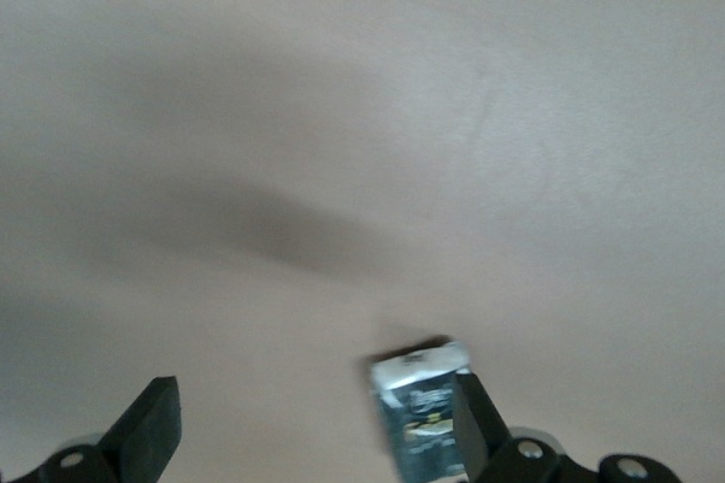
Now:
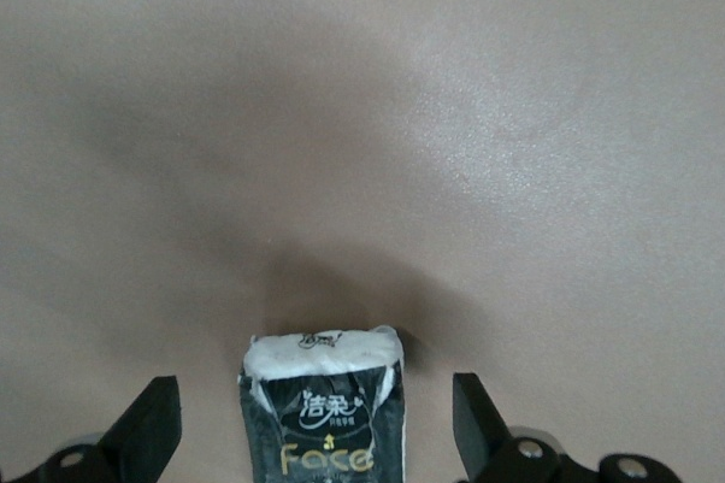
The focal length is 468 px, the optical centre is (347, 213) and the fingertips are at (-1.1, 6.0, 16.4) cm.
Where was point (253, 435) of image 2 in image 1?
[387, 423]
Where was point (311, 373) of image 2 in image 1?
[416, 380]
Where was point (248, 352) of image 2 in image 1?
[371, 374]
